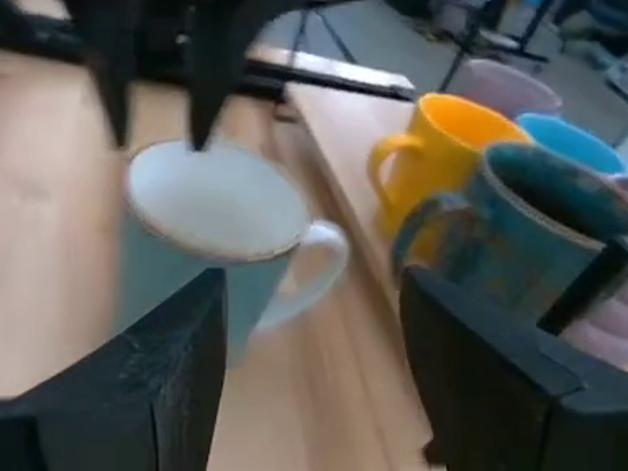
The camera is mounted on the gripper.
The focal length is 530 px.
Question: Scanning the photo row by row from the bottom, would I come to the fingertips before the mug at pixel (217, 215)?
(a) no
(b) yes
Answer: b

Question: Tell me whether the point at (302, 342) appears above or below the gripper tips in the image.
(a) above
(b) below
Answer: b

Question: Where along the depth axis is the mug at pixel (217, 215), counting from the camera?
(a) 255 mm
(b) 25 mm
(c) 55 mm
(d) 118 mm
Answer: a

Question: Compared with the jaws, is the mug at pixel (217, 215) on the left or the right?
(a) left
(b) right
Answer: a

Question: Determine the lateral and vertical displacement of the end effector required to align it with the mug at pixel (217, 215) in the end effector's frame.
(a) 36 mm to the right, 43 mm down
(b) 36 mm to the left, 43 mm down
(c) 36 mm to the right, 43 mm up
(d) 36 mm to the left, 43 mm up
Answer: b

